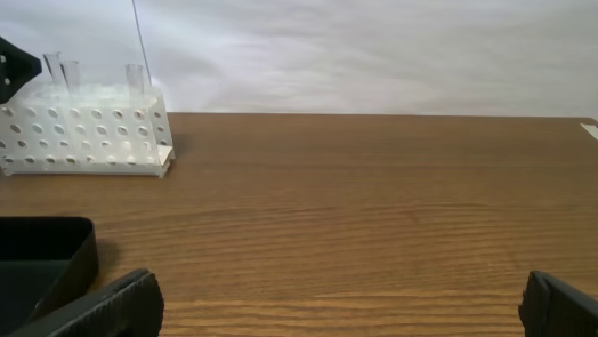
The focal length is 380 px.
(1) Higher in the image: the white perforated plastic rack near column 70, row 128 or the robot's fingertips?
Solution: The white perforated plastic rack near column 70, row 128.
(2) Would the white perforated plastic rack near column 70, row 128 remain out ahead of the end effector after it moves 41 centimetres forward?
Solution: Nope.
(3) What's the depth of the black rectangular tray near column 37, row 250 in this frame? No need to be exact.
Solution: 32 centimetres.
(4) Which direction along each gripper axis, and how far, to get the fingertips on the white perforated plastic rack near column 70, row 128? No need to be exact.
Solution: 31 centimetres to the left, 7 centimetres down and 31 centimetres forward.
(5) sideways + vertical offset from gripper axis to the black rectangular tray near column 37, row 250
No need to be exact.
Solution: 27 centimetres to the left and 13 centimetres down.
